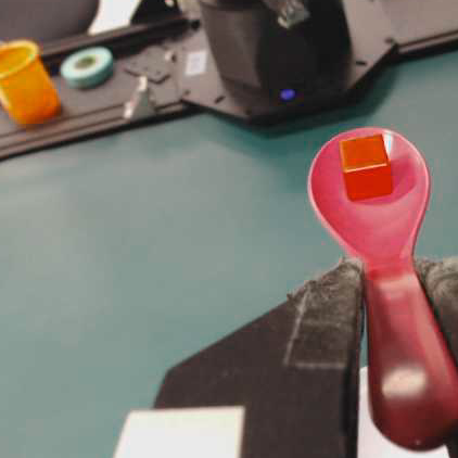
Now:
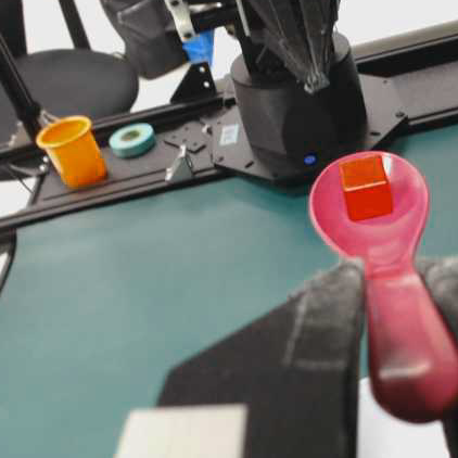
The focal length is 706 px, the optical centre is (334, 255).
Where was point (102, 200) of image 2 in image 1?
[55, 140]
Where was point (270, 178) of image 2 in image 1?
[243, 116]
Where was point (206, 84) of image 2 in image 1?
[169, 1]
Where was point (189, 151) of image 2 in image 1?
[151, 82]
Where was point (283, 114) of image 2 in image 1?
[257, 42]
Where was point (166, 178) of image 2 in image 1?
[125, 115]
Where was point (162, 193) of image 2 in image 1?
[122, 132]
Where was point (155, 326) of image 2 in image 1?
[118, 290]
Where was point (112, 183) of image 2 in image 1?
[66, 120]
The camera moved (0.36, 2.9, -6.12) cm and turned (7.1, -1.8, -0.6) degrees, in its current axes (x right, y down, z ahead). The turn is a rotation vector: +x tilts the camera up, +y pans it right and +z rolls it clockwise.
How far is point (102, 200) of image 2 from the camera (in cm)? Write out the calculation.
In image 1: (55, 140)
Lens distortion: small
Corrected for the turn = (55, 140) rotated by (-7.1, 1.8, 0.6) degrees = (84, 227)
Parallax in y = 227 − 200 = 27 px
Pixels from centre = 227 − 255 = -28 px
Depth = (focal length × move down − pixels from centre × move ahead) / parallax = (706 × 2.9 − (-28) × (-6.12)) / 27 = (2047.4 − 171.36) / 27 = 1876.04 / 27 = 69.5 cm
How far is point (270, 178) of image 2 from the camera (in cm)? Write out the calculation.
In image 1: (243, 116)
Lens distortion: small
Corrected for the turn = (243, 116) rotated by (-7.1, 1.8, 0.6) degrees = (268, 205)
Parallax in y = 205 − 178 = 27 px
Pixels from centre = 205 − 255 = -50 px
Depth = (focal length × move down − pixels from centre × move ahead) / parallax = (706 × 2.9 − (-50) × (-6.12)) / 27 = (2047.4 − 306) / 27 = 1741.4 / 27 = 64.5 cm
